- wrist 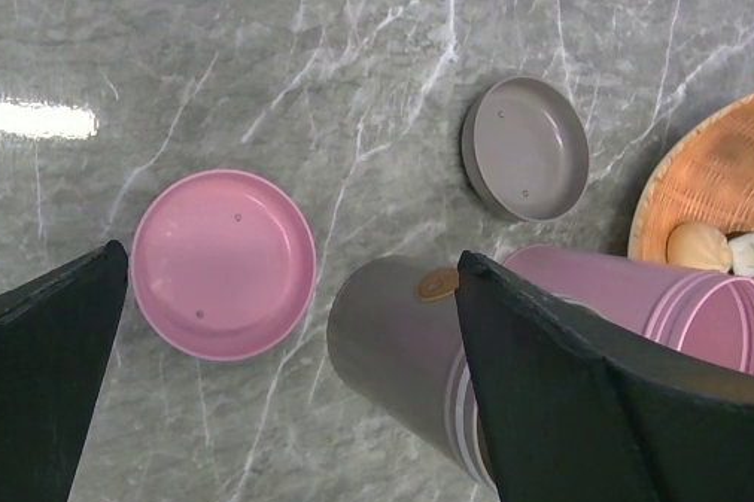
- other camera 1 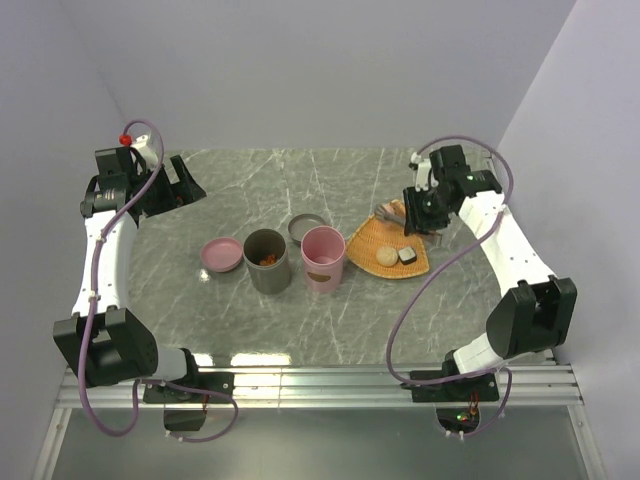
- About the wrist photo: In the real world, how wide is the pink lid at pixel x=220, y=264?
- 4.4 inches
